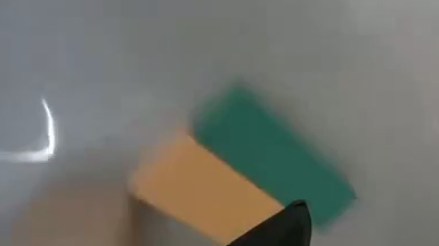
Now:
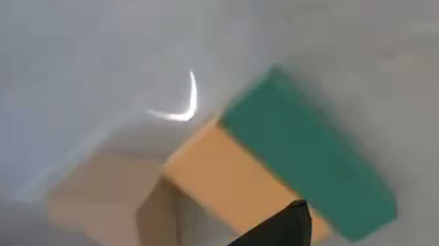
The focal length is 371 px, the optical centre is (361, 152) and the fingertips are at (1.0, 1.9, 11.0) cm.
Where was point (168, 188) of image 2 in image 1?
[133, 205]
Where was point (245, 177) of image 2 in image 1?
[222, 184]
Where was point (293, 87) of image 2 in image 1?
[256, 99]
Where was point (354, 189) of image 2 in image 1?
[319, 183]
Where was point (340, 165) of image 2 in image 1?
[307, 163]
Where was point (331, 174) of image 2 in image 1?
[300, 172]
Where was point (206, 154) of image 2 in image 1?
[181, 167]
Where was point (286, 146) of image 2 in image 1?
[260, 151]
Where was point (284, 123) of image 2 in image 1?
[256, 131]
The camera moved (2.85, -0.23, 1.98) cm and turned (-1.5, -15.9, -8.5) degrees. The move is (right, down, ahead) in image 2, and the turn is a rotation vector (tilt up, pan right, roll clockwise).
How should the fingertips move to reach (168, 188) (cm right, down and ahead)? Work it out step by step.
Match in image 1: (133, 205)
Lens distortion: small
Corrected for the turn = (133, 205) rotated by (1.5, 15.9, 8.5) degrees = (253, 166)
Shift in x = 253 - 168 = 85 px
Pixels from centre = 253 - 361 = -108 px
Depth = (focal length * move right - pixels from centre * move ahead) / shift = (371 * 2.85 - (-108) * 1.98) / 85 = (1057.35 - (-213.84)) / 85 = 1271.19 / 85 = 15.0 cm
Right of the camera = (x - centre x) * depth / focal length = (168 - 361) * 15.0 / 371 = -7.8 cm
Down from the camera = (y - centre y) * depth / focal length = (188 - 152) * 15.0 / 371 = 1.5 cm
From the fingertips = (right, down, depth) - fingertips = (-7.8, 1.5, 15.0) - (1.0, 1.9, 11.0) = (-8.8, -0.4, 4.0) cm
Would closing now pinch that exact spot? no
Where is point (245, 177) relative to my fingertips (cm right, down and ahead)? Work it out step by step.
Match in image 1: (222, 184)
Lens distortion: small
Corrected for the turn = (222, 184) rotated by (1.5, 15.9, 8.5) degrees = (328, 160)
Shift in x = 328 - 245 = 83 px
Pixels from centre = 328 - 361 = -33 px
Depth = (focal length * move right - pixels from centre * move ahead) / shift = (371 * 2.85 - (-33) * 1.98) / 83 = (1057.35 - (-65.34)) / 83 = 1122.69 / 83 = 13.5 cm
Right of the camera = (x - centre x) * depth / focal length = (245 - 361) * 13.5 / 371 = -4.2 cm
Down from the camera = (y - centre y) * depth / focal length = (177 - 152) * 13.5 / 371 = 0.9 cm
From the fingertips = (right, down, depth) - fingertips = (-4.2, 0.9, 13.5) - (1.0, 1.9, 11.0) = (-5.2, -1.0, 2.5) cm
Would closing now pinch that exact spot? no
